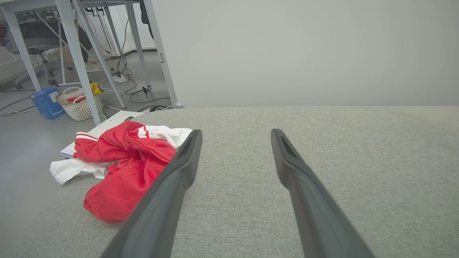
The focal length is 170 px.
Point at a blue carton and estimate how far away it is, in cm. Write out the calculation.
Location: (51, 110)
Edge pixels: (42, 90), (55, 117)
Span in pixels = √((55 − 42)² + (117 − 90)²) = 30 px
Actual span ≈ 21.2 cm
Depth = focal length × actual span / span in pixels = 170 × 21.2 / 30 = 120.1 cm
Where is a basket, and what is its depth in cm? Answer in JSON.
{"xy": [77, 109], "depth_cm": 115.1}
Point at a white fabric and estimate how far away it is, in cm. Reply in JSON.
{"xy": [180, 133], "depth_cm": 35.1}
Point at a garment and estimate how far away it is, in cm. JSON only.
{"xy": [144, 154], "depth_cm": 24.2}
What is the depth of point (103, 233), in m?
0.221
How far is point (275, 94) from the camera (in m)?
0.672
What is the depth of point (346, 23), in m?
0.503
